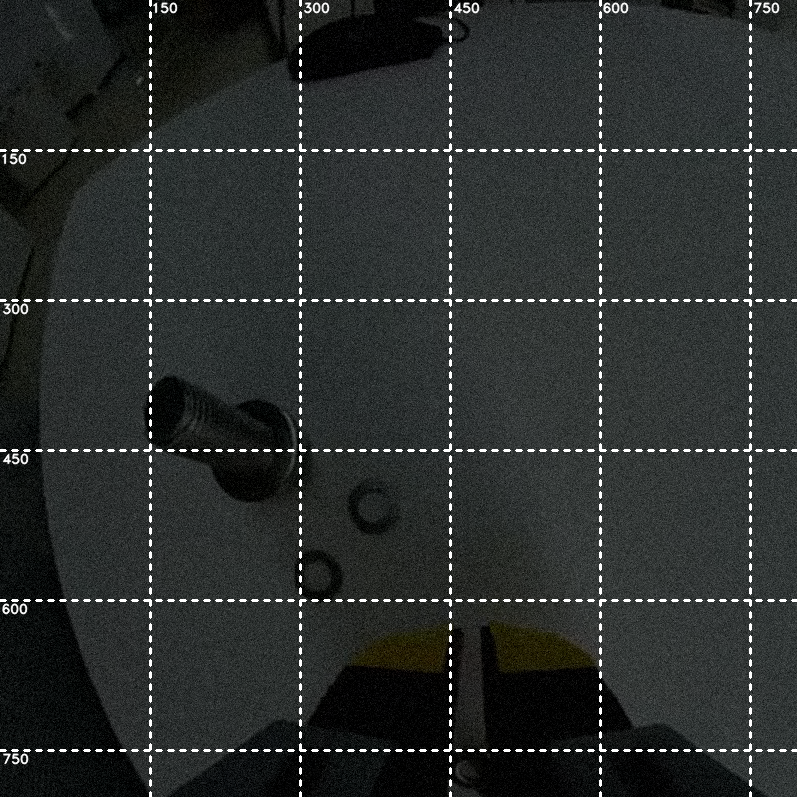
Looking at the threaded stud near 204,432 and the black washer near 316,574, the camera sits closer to the threaded stud.
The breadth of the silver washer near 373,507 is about 1.8 cm.
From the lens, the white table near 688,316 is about 16.1 cm away.
